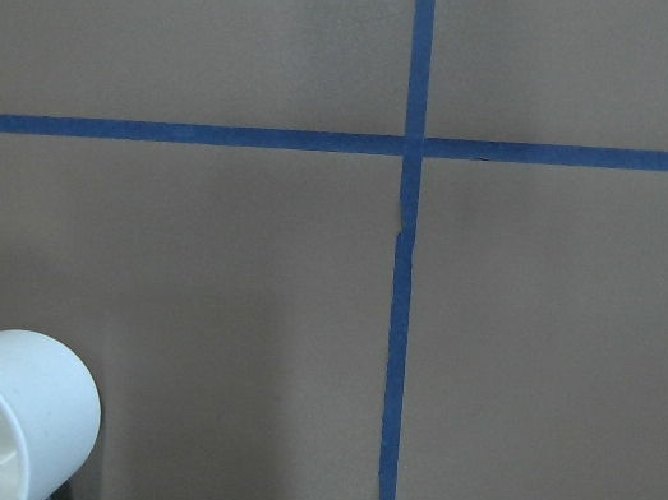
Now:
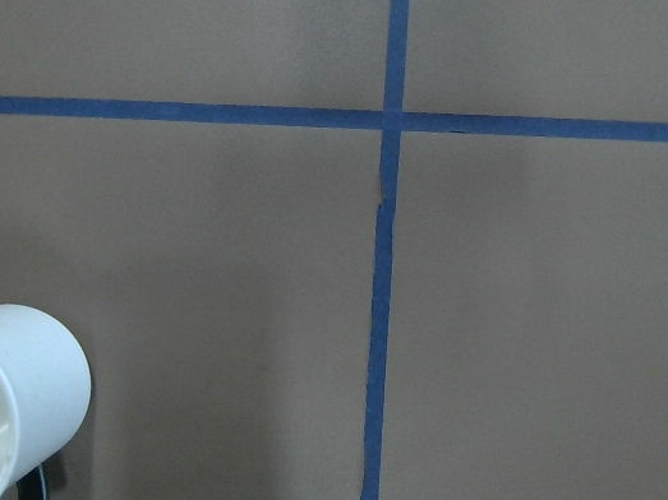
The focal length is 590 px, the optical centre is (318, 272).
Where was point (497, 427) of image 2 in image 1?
[515, 462]
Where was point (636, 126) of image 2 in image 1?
[666, 156]
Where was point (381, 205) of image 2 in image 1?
[400, 234]
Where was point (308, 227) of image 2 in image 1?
[325, 255]
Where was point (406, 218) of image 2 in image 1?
[426, 247]
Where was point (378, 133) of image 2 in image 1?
[399, 159]
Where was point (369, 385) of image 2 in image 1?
[385, 417]
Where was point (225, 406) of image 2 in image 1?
[237, 436]
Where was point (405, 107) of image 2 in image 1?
[427, 133]
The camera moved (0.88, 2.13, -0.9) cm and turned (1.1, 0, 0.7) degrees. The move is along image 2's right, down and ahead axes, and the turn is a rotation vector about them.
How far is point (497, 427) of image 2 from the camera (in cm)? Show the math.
In image 1: (515, 462)
Lens distortion: small
With the camera's turn undone = (515, 462) rotated by (-1.1, 0, -0.7) degrees = (519, 472)
Shift in y = 472 - 427 = 45 px
Pixels from centre = 472 - 272 = 200 px
Depth = (focal length * move down - pixels from centre * move ahead) / shift = (590 * 2.13 - 200 * (-0.9)) / 45 = (1256.7 - (-180)) / 45 = 1436.7 / 45 = 31.9 cm
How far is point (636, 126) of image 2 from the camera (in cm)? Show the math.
In image 1: (666, 156)
Lens distortion: small
With the camera's turn undone = (666, 156) rotated by (-1.1, 0, -0.7) degrees = (663, 164)
Shift in y = 164 - 126 = 38 px
Pixels from centre = 164 - 272 = -108 px
Depth = (focal length * move down - pixels from centre * move ahead) / shift = (590 * 2.13 - (-108) * (-0.9)) / 38 = (1256.7 - 97.2) / 38 = 1159.5 / 38 = 30.5 cm
